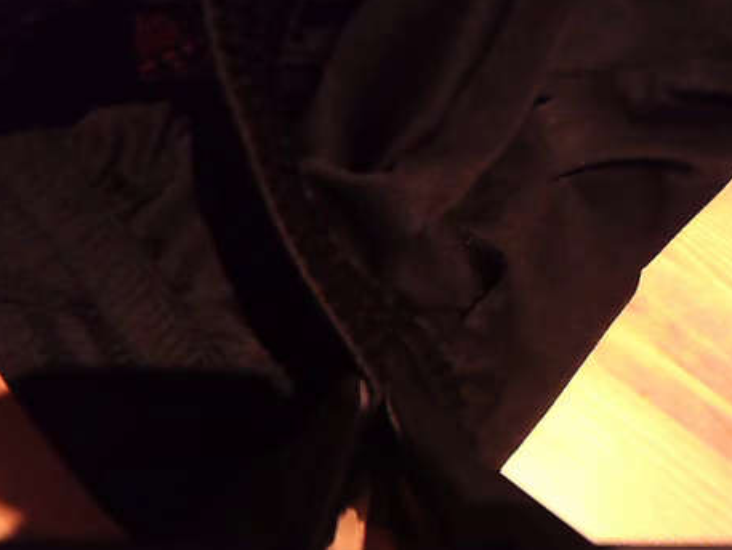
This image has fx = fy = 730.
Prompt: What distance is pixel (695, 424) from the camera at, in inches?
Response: It's roughly 9.3 in from the lens.

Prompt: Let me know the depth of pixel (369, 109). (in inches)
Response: The depth is 9.4 in.

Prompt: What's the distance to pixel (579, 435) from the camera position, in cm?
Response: Estimated at 23.2 cm.

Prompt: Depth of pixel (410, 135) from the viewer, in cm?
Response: Estimated at 23.1 cm.

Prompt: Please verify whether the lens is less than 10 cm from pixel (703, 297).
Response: no

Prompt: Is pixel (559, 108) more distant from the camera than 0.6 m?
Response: no

